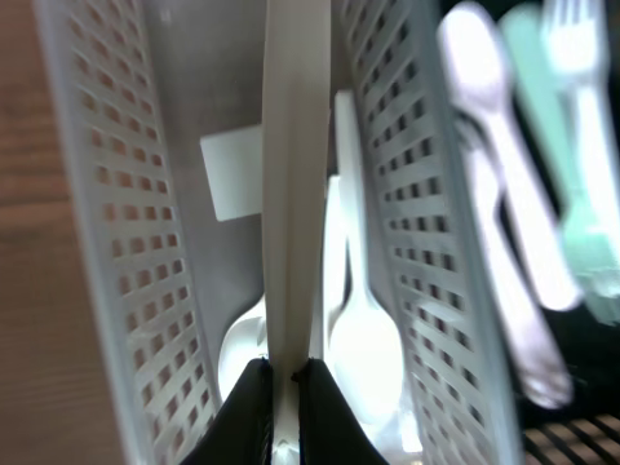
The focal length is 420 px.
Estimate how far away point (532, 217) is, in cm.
21.1
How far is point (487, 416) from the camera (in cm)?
13.7
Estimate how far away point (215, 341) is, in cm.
22.6
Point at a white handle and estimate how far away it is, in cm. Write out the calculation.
Pixel: (557, 291)
Opposite edges: (495, 114), (563, 309)
Size in pixels = √((563 − 495)² + (309 − 114)²) = 207 px
Real size ≈ 10.6 cm
Depth = focal length × real size / size in pixels = 420 × 10.6 / 207 = 21.5 cm
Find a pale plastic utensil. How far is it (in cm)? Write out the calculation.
Pixel: (364, 350)
Opposite edges: (334, 98), (375, 424)
Size in pixels = √((375 − 334)² + (424 − 98)²) = 329 px
Real size ≈ 17.2 cm
Depth = focal length × real size / size in pixels = 420 × 17.2 / 329 = 22.0 cm
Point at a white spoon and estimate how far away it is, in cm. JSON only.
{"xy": [537, 357], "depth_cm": 21.5}
